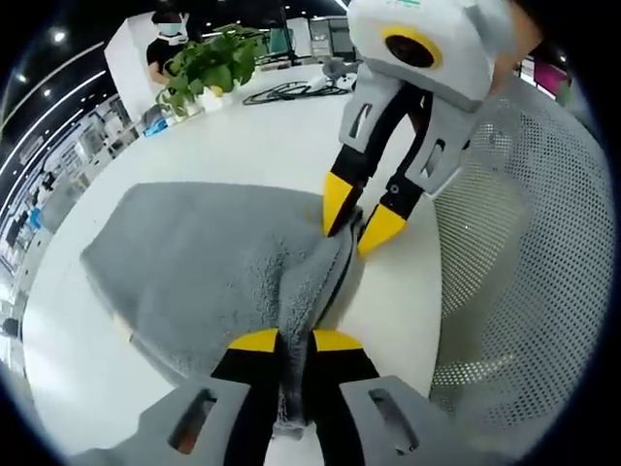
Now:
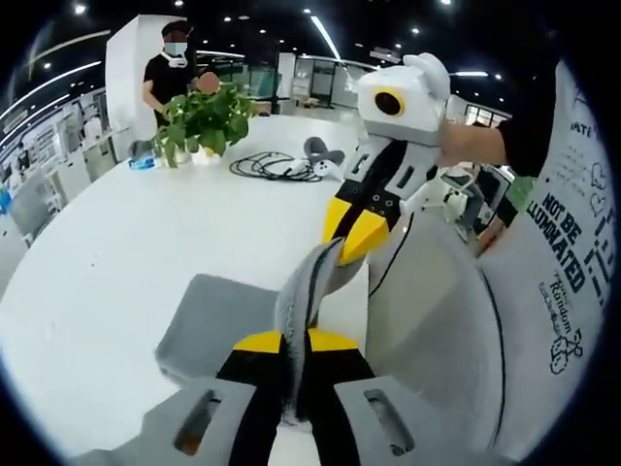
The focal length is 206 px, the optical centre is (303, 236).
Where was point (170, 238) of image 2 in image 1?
[167, 169]
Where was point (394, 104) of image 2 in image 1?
moved
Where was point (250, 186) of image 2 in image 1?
[267, 110]
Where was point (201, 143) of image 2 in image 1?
[206, 84]
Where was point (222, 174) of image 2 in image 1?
[236, 109]
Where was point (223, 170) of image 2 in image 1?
[237, 106]
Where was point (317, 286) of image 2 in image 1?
moved
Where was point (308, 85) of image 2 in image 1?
[328, 46]
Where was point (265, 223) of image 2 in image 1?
[277, 128]
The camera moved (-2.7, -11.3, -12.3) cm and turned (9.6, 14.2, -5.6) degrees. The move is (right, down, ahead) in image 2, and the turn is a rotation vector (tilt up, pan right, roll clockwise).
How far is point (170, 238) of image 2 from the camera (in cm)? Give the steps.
Match in image 1: (167, 169)
Lens distortion: too large to triangulate
Depth ≈ 38.9 cm
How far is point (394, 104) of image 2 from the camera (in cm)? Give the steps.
Match in image 1: it moved, so can't triangulate
Depth ≈ 12.9 cm
